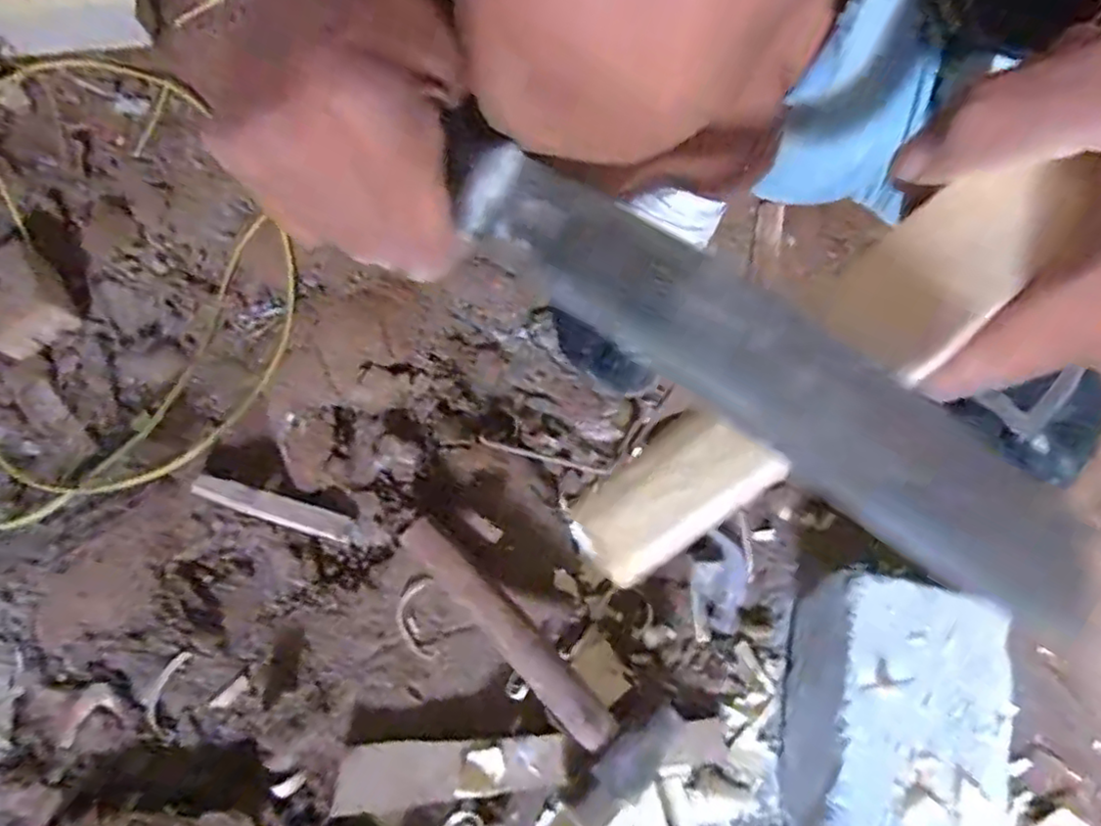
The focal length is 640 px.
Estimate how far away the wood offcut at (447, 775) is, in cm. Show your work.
Edges: (335, 782), (566, 772)
Physical size: about 15.7 cm
Size in the image = sqrt((566 - 335)^2 + (782 - 772)^2) = 231 px
Distance = focal length * physical size / size in the image = 640 * 15.7 / 231 = 43.5 cm
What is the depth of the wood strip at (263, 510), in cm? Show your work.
Edges: (192, 482), (356, 535)
Physical size: about 13.4 cm
Size in the image = sqrt((356 - 192)^2 + (535 - 482)^2) = 172 px
Distance = focal length * physical size / size in the image = 640 * 13.4 / 172 = 49.9 cm
